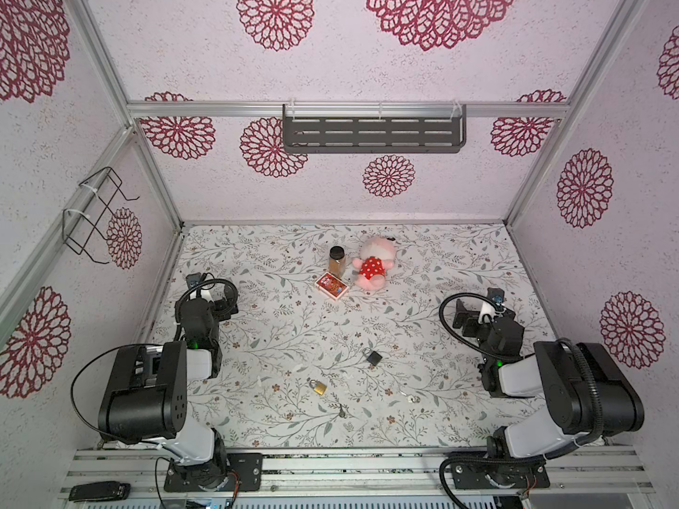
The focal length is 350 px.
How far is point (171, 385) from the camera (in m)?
0.47
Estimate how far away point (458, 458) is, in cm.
76.5
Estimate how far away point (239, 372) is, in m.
0.90
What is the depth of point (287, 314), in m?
1.00
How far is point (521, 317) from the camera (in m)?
1.00
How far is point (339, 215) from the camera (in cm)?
126.1
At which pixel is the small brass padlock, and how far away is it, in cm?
(319, 387), 86.2 cm
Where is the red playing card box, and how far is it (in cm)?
(330, 283), 105.1 cm
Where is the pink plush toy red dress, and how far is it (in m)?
(378, 255), 1.063 m
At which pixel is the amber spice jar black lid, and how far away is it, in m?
(336, 260), 1.022 m
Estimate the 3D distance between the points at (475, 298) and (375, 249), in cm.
34.8
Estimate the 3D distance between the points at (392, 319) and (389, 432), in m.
0.29
